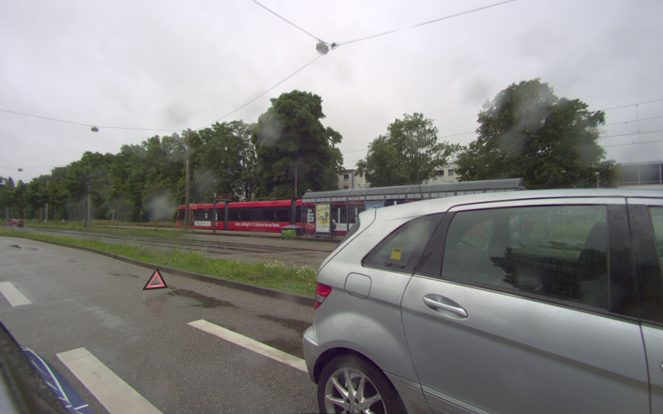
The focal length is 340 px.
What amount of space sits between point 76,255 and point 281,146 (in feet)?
110

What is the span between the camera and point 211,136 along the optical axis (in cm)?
6114

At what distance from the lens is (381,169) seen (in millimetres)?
52745

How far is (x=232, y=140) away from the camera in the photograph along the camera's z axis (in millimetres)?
56044

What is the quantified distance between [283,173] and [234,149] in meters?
13.3

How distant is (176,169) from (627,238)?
74183 millimetres

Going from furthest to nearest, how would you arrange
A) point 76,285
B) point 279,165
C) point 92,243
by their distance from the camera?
point 279,165
point 92,243
point 76,285

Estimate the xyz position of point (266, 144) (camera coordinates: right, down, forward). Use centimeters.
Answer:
(-806, -794, 4611)

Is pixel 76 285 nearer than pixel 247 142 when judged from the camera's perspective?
Yes

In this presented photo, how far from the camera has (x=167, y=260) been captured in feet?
33.1

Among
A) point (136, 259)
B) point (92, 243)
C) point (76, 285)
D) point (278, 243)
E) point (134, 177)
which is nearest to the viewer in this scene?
point (76, 285)

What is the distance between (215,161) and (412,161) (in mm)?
33908

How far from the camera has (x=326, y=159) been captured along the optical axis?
4959 cm

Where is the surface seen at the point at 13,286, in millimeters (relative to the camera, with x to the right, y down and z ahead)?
(-6545, 1654, 7220)

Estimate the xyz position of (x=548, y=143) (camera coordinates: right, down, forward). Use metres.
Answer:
(26.01, -7.15, 40.31)

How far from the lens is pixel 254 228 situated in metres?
35.7

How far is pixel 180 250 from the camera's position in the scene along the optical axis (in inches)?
472

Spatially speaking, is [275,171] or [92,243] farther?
[275,171]

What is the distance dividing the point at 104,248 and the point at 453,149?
210ft

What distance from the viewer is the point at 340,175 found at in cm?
7007

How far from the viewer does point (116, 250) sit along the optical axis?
13547 mm

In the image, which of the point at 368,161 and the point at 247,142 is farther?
the point at 247,142

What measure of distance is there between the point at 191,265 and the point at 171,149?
73025 mm
